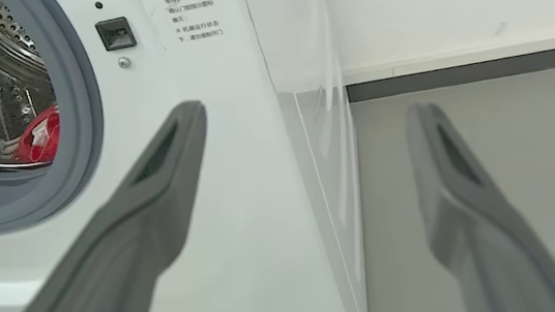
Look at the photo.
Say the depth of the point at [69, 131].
Somewhere near 41.1 centimeters.

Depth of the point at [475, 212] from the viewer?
Looks like 8.3 centimeters.

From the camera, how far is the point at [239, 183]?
About 40.3 centimeters from the camera.

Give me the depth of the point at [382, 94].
Approximately 105.4 centimeters.

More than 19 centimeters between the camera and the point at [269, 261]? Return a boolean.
true

